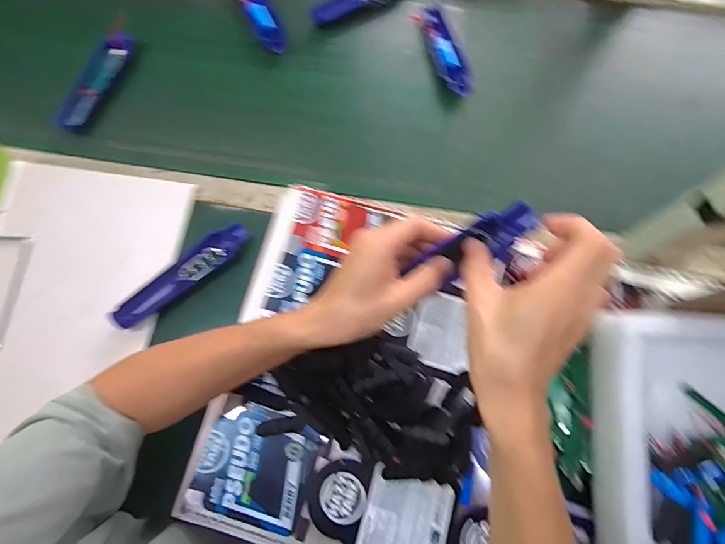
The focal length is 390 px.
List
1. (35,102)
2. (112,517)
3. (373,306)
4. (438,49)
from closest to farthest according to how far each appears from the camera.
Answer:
1. (373,306)
2. (112,517)
3. (438,49)
4. (35,102)

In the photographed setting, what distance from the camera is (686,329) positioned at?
367 millimetres

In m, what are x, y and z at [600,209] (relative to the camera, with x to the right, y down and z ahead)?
(0.358, -0.093, 0.589)

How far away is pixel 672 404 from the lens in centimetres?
36.2

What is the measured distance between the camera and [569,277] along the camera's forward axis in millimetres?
250

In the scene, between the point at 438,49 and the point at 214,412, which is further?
the point at 438,49

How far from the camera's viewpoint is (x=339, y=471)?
0.40m

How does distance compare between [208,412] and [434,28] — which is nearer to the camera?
[208,412]

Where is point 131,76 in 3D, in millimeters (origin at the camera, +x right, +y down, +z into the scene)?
(-335, -284, 568)

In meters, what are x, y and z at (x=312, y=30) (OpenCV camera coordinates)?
(-0.075, -0.360, 0.585)

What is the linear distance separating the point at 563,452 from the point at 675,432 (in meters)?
0.10

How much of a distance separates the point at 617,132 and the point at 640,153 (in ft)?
0.15

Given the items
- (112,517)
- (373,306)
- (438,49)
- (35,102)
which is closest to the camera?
(373,306)

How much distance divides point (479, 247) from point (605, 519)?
0.28 metres

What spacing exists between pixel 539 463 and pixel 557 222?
16.1cm

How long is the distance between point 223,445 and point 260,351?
0.15 metres

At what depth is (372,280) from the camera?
30.6 cm

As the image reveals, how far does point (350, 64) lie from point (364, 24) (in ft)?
0.23

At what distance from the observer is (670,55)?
58.9 centimetres

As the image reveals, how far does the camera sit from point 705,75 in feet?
1.89

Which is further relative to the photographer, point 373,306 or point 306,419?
point 306,419

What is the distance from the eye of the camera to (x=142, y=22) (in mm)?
588

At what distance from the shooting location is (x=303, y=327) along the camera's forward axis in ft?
1.03
